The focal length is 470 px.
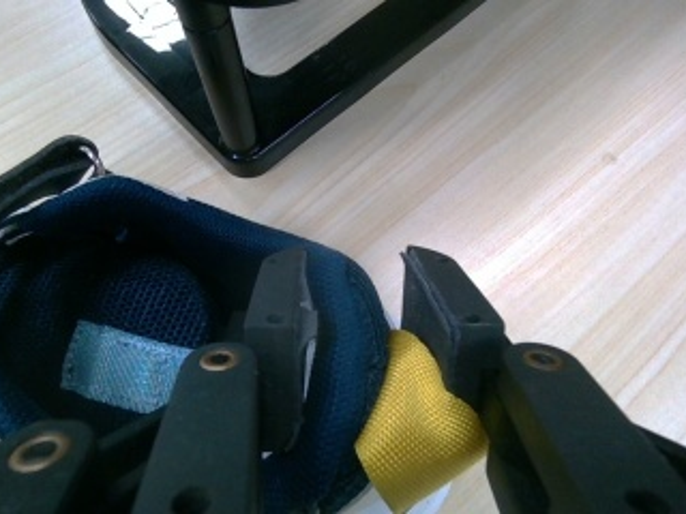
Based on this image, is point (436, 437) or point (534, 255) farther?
point (534, 255)

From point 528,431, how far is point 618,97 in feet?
0.718

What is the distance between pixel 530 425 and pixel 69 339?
5.56 inches

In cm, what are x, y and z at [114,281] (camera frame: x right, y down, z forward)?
(-8.1, 0.9, 16.0)

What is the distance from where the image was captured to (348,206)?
0.203m

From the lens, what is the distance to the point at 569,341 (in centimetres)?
18.5

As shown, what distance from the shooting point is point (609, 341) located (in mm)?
186

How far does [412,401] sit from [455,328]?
16 mm

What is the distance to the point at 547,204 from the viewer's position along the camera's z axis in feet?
0.677

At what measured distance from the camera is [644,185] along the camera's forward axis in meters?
0.211

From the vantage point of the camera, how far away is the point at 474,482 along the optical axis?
0.166 metres

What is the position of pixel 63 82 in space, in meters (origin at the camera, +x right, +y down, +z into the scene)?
(-0.139, -0.087, 0.221)

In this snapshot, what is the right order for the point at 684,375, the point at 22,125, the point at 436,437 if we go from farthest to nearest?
1. the point at 22,125
2. the point at 684,375
3. the point at 436,437

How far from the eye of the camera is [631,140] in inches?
8.64

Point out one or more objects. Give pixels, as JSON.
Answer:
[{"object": "padded heel collar", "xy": [361, 311]}]

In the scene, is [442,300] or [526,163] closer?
[442,300]

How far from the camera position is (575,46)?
0.782ft

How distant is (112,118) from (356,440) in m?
0.198
